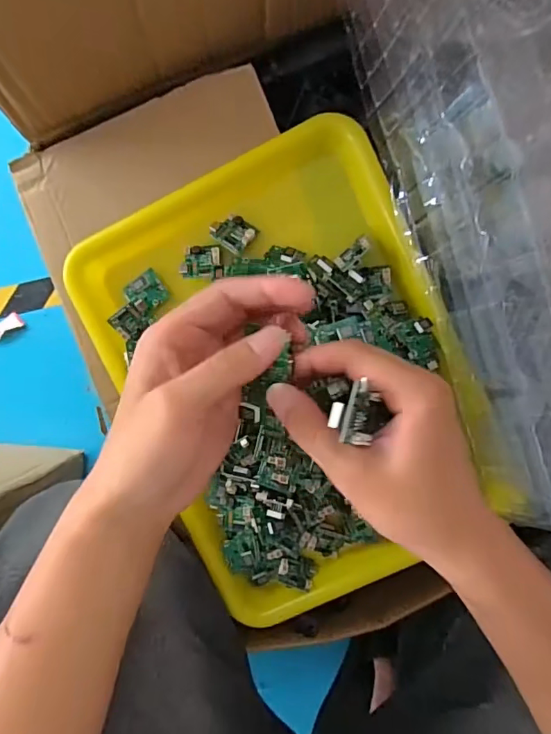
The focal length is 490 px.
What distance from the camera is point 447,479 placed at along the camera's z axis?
235mm

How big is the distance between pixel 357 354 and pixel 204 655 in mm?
264

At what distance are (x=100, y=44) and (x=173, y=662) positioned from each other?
436 millimetres

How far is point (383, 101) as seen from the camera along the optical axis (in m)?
0.332

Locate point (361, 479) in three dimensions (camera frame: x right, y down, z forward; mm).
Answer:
(43, 56, 242)

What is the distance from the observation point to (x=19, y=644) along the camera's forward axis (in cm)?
24.3

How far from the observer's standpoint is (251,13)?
365 millimetres

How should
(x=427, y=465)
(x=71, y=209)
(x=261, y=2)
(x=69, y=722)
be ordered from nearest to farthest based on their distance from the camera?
(x=427, y=465), (x=69, y=722), (x=261, y=2), (x=71, y=209)

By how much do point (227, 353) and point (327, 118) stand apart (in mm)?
218

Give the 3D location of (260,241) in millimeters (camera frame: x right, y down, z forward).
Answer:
(-12, -98, 382)

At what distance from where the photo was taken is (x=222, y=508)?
0.394m

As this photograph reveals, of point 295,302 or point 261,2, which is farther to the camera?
point 261,2

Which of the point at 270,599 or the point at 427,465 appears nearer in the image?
the point at 427,465

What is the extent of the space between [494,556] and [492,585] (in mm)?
14

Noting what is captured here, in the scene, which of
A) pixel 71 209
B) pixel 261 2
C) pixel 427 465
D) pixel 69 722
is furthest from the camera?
pixel 71 209

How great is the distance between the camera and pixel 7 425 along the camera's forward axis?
33.21 inches

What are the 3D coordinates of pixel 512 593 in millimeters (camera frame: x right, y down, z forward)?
(118, 113, 243)

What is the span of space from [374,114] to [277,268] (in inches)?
5.01

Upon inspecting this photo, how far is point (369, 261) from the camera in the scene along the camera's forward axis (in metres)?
0.376

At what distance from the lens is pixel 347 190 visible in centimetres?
38.7

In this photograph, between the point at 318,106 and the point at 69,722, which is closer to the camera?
the point at 69,722

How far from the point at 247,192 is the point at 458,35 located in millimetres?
169

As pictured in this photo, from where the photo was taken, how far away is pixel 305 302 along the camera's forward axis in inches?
9.87
